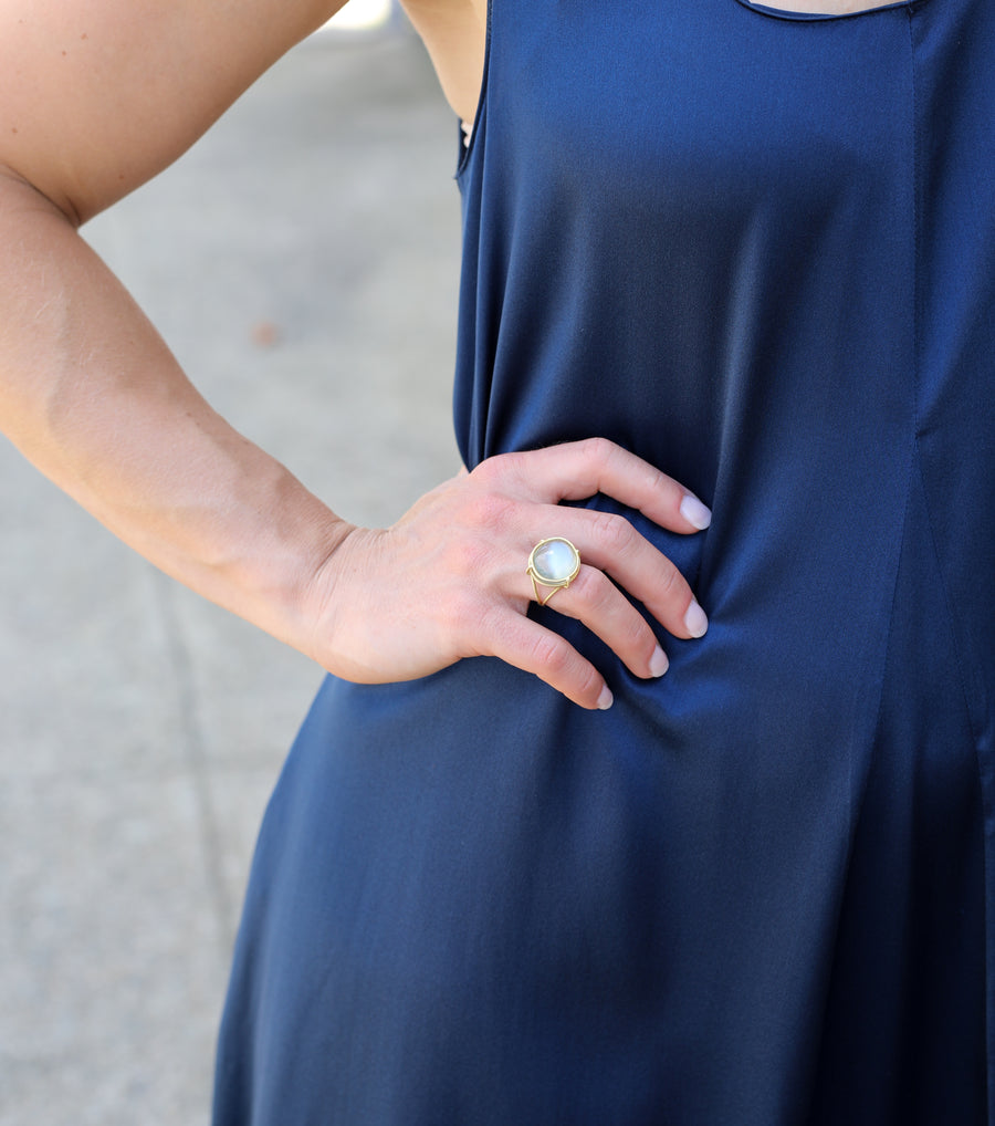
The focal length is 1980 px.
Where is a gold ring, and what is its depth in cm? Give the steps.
Position in the image: (553, 566)
Edge pixels: (537, 602), (564, 540)
Span in pixels = √((564 − 537)² + (602 − 540)²) = 68 px
Real span ≈ 2.4 cm
Distance = focal length × real span ÷ span in pixels = 1980 × 2.4 ÷ 68 = 69.9 cm
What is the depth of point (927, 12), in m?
0.618
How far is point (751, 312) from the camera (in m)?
0.643
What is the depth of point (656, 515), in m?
0.693
